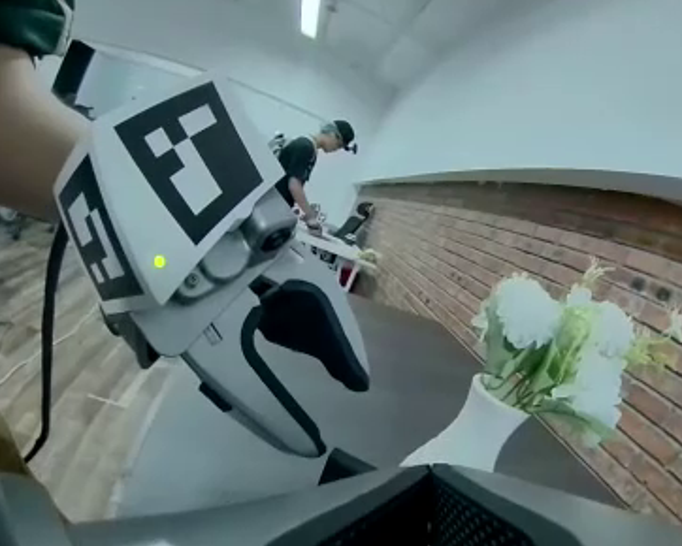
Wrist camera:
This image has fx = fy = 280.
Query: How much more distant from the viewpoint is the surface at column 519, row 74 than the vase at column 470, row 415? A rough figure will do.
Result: Looks like 883 millimetres.
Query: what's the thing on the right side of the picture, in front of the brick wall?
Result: it's a white vase with white flowers and green leaves in it.
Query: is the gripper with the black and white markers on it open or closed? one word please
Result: open
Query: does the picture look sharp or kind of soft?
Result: it looks kind of soft and a bit blurry, especially in the background.
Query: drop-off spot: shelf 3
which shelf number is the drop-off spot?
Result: the drop-off spot is shelf 3.
